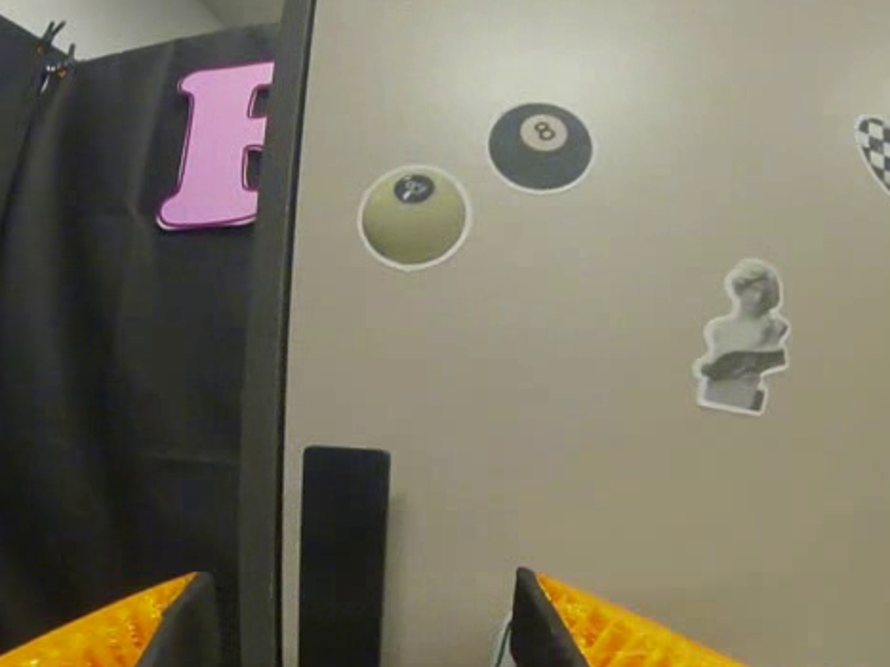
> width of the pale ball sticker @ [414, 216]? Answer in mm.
48 mm
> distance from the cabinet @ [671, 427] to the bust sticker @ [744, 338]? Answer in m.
0.05 m
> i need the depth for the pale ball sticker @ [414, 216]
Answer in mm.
249 mm
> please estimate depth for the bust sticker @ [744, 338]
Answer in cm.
20 cm
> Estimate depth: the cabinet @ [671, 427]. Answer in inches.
8 in
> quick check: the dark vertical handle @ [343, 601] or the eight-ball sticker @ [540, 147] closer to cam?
the dark vertical handle
